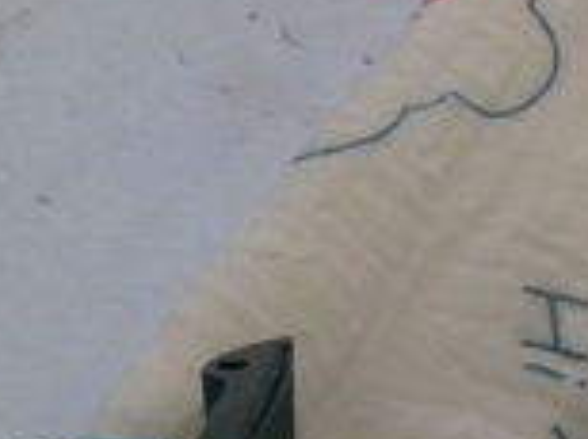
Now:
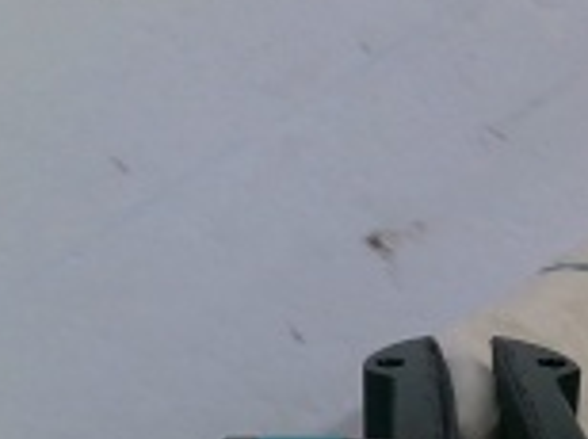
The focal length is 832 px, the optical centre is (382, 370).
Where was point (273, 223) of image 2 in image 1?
out of view
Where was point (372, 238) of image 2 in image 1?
out of view
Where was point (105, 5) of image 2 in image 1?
out of view
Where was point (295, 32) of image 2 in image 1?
out of view
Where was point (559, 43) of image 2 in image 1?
out of view
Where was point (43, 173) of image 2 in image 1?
out of view
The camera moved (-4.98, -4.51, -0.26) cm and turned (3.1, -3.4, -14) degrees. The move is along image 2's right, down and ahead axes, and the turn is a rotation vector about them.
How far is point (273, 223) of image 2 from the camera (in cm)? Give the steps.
Same point in image 1: out of view, so can't triangulate
Depth by eye ≈ 17.0 cm
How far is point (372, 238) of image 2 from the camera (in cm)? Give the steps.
Same point in image 1: out of view, so can't triangulate
Depth by eye ≈ 17.0 cm
